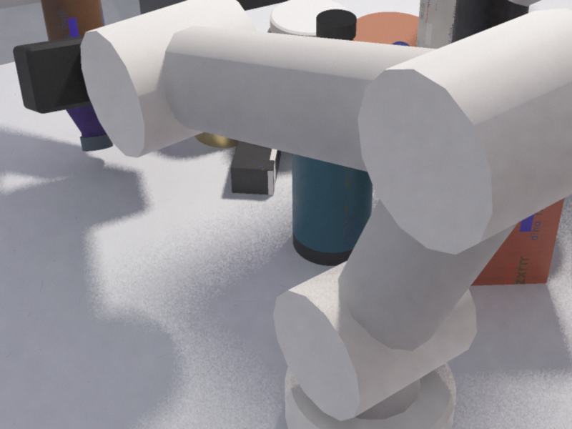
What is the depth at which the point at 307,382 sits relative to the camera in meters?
0.632

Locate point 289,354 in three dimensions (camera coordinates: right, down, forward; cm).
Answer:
(0.3, 9.3, 63.9)

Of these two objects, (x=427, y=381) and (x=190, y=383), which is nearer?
(x=427, y=381)

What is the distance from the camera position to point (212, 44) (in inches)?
23.38

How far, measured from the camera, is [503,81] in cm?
41.5

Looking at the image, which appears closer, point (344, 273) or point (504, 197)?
point (504, 197)

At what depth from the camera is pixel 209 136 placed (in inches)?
37.41

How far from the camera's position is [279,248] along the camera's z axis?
0.832 metres

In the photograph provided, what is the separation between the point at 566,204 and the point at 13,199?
0.510 m

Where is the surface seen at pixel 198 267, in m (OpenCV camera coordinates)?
(-0.074, 0.045, 0.814)

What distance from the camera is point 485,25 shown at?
2.863 feet

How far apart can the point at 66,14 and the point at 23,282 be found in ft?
0.810

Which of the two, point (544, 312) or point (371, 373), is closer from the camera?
point (371, 373)

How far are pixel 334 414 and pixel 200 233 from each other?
280mm

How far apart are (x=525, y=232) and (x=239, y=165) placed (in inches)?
10.63

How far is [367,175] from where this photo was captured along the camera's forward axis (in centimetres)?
77.1

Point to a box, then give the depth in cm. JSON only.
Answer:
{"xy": [254, 169], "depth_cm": 87.6}

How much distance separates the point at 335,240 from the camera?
0.795 meters
